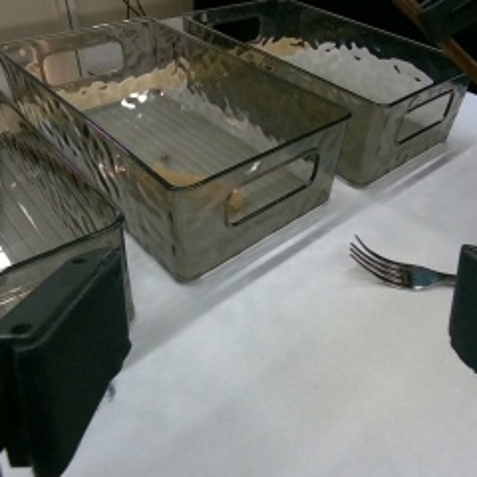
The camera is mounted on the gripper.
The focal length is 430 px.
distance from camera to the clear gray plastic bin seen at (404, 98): 33 cm
